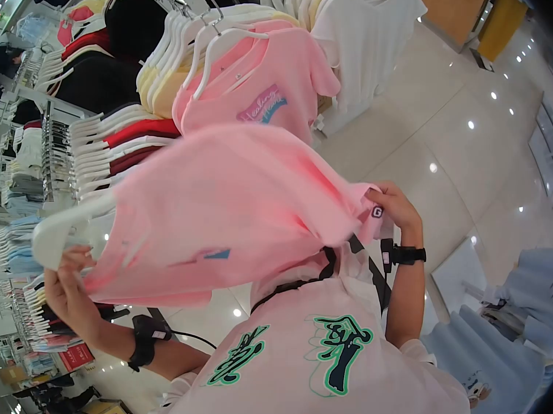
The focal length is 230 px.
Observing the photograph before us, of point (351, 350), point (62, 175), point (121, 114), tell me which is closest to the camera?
point (351, 350)

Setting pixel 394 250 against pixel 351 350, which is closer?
pixel 351 350

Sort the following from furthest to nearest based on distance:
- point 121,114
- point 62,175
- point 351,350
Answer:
point 121,114, point 62,175, point 351,350

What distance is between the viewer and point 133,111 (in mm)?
479

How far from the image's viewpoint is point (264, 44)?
0.370 metres

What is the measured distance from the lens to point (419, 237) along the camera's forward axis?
362mm

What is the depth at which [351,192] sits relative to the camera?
0.386 meters

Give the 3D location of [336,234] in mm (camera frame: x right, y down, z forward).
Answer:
(98, 45, 352)

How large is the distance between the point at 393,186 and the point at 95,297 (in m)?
0.583

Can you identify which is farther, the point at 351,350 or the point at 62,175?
the point at 62,175

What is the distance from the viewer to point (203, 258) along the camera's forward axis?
0.409 metres

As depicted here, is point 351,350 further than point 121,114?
No

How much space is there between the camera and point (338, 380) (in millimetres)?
165

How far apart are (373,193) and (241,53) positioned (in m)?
0.414

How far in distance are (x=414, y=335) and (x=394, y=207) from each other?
0.254 metres

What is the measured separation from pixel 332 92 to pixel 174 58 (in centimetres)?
47.2

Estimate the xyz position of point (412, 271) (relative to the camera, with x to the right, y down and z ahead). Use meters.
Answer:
(0.262, 0.121, 0.360)

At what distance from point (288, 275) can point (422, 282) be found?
11.01 inches

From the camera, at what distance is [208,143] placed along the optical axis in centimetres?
18.3

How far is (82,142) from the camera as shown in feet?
1.342

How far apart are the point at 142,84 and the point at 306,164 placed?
1.648 ft

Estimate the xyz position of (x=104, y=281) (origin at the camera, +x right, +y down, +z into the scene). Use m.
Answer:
(-0.254, 0.112, 0.248)

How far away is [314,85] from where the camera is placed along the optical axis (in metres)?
0.594
